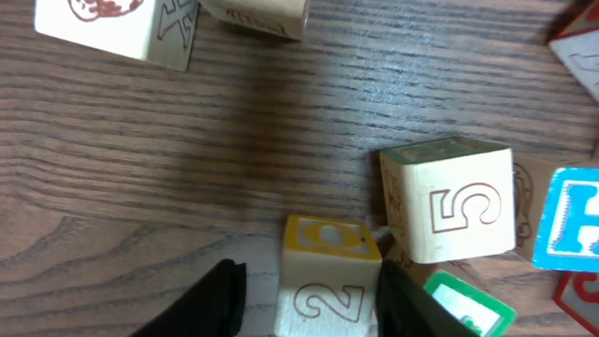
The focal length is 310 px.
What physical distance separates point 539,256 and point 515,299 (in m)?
0.050

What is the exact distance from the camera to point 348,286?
0.088 metres

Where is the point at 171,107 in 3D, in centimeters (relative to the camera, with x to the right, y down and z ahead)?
(-4.7, -2.3, 11.1)

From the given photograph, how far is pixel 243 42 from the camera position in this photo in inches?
4.18

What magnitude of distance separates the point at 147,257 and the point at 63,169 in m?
0.047

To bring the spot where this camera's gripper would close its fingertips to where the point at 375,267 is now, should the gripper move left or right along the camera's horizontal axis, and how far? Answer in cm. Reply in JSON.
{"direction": "right", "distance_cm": 2.2}

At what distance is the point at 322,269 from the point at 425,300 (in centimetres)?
2.9

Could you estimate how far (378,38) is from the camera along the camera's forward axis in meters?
0.105

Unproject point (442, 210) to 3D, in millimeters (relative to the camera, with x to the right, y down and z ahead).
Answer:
(40, 12, 86)

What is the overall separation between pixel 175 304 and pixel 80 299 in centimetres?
9.5

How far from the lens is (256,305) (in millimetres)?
127

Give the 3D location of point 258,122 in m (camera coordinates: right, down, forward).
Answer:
(-0.015, -0.017, 0.111)

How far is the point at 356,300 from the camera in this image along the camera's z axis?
8.9 centimetres

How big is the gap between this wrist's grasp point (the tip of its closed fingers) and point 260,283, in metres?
0.036

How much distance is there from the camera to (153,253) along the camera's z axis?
0.404ft

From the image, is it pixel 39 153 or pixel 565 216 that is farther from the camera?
pixel 39 153

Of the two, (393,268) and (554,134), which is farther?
(554,134)

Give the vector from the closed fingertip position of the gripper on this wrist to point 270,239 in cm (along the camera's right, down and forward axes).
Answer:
(-1.1, -0.6, 2.5)

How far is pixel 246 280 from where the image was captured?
12.5cm

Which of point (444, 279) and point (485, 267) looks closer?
point (444, 279)

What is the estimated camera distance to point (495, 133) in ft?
0.362

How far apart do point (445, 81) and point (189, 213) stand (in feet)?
0.353

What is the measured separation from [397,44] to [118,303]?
152 mm

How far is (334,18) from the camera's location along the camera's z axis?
104mm

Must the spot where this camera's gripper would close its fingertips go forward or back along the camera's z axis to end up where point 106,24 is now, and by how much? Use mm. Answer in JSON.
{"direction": "back", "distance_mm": 17}
